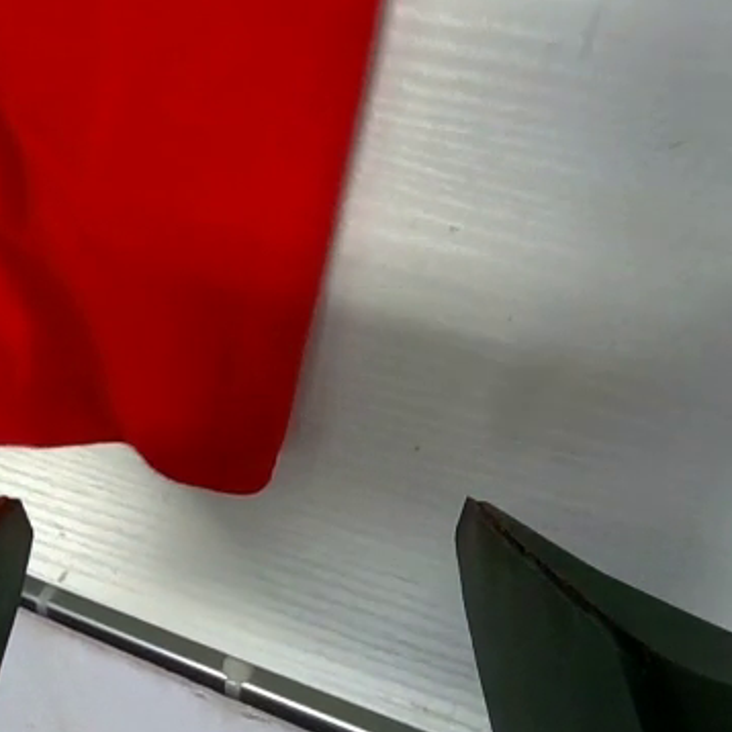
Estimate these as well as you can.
Input: The red fabric at (x=27, y=164): left or right of the hand?
Output: left
